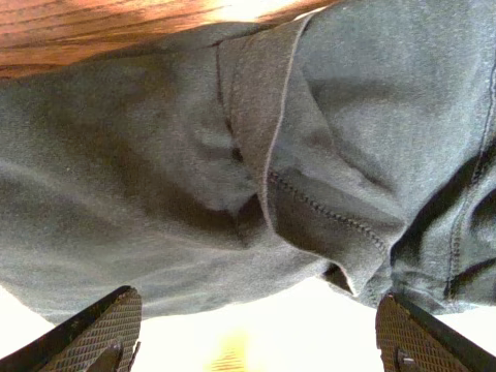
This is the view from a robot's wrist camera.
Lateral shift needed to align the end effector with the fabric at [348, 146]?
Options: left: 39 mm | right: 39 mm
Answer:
right: 39 mm
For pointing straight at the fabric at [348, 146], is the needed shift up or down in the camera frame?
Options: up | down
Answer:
up
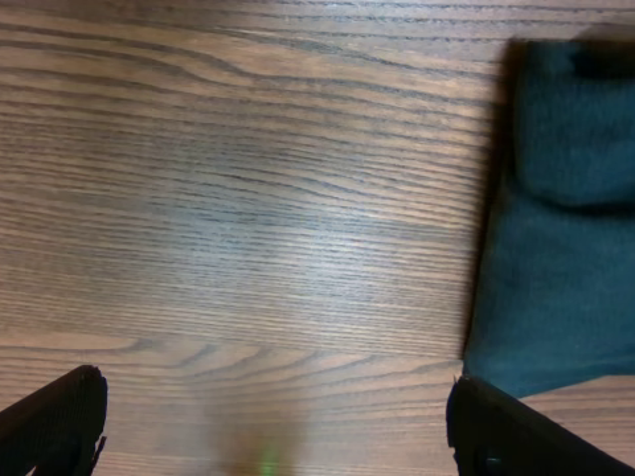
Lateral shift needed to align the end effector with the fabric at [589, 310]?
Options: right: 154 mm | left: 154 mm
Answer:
right: 154 mm
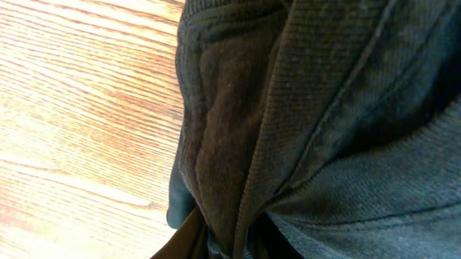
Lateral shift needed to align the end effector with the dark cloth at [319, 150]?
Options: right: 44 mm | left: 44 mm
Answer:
right: 44 mm
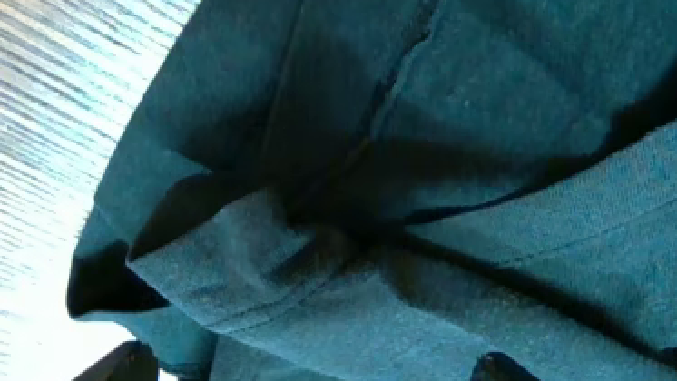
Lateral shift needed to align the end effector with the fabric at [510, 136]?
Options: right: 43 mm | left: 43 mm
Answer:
right: 43 mm
